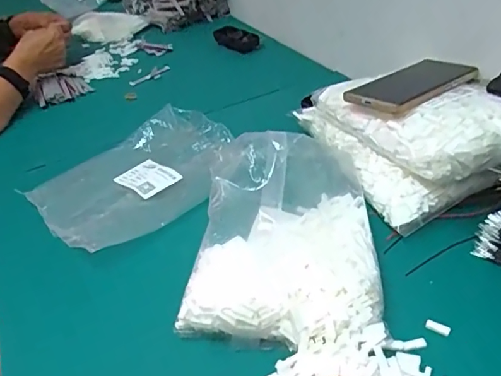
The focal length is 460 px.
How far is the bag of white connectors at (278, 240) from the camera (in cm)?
45.4
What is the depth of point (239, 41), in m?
0.973
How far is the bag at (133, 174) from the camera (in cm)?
60.2
